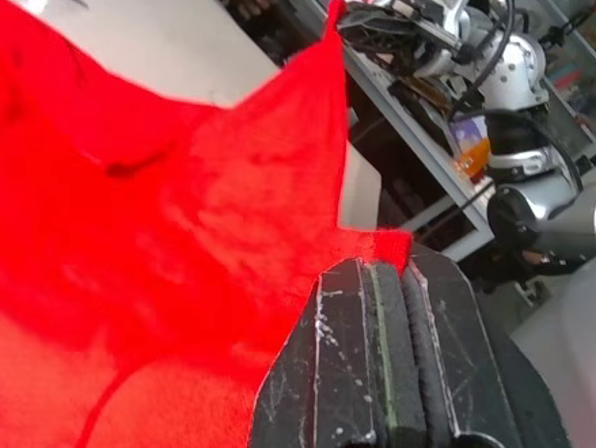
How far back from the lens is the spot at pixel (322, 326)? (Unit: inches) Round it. It's roughly 3 inches from the lens.
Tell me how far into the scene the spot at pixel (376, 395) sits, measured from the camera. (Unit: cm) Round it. Somewhere near 6 centimetres.
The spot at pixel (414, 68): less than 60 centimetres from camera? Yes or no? Yes.
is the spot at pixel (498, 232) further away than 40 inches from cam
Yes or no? No.
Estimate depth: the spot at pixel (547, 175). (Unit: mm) I'd say 452 millimetres.
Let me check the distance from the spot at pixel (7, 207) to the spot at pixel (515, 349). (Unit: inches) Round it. They're about 10 inches apart.
